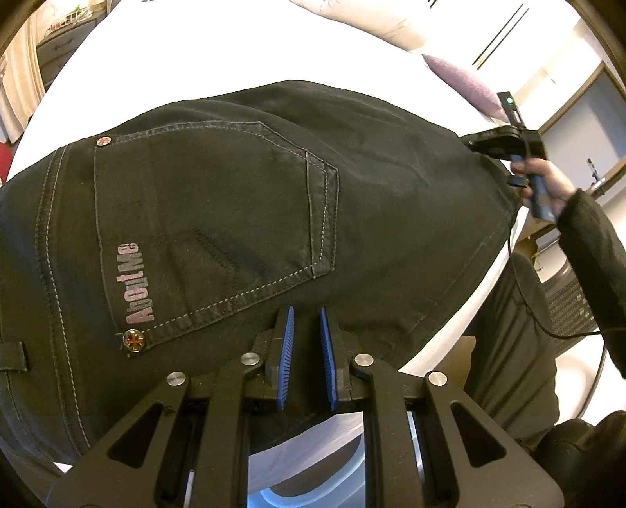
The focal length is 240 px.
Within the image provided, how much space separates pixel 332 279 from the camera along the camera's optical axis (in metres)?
0.140

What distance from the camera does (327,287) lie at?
5.43 inches

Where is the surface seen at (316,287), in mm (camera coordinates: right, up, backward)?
(5, -17, -136)

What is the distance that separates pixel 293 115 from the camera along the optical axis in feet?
0.584

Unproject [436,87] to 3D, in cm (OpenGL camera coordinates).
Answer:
(33.4, 43.8, -44.9)

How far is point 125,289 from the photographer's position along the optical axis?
0.330 ft

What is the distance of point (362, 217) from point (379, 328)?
0.238 feet

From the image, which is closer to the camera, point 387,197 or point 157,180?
point 157,180

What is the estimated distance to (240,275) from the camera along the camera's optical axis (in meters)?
0.122

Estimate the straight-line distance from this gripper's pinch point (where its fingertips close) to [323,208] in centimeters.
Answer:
6.7

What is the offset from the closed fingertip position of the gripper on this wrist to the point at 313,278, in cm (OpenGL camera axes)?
(0.3, 2.2, -0.5)

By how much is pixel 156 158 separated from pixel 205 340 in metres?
0.116

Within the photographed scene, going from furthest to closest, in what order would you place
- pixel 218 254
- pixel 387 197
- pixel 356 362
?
1. pixel 387 197
2. pixel 218 254
3. pixel 356 362

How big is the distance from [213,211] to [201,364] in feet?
0.268

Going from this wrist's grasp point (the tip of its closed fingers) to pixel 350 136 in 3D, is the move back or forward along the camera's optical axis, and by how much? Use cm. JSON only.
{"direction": "forward", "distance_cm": 5.3}

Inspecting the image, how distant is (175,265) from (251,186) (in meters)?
0.064

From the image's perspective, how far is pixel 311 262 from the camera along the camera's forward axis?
0.137m

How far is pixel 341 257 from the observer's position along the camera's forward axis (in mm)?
144

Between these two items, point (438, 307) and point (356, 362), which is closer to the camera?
point (356, 362)

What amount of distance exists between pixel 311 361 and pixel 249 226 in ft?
0.263

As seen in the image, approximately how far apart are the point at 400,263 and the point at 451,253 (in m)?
0.057

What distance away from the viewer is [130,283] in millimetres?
103

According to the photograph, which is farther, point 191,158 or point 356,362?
point 191,158

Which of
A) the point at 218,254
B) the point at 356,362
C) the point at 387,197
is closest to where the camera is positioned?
the point at 356,362

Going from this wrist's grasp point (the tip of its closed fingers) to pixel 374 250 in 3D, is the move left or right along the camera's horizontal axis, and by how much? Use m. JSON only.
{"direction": "right", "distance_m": 0.043}

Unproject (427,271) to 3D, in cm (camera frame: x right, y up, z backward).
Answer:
(8.7, -1.1, -16.1)

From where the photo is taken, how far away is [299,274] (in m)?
0.134
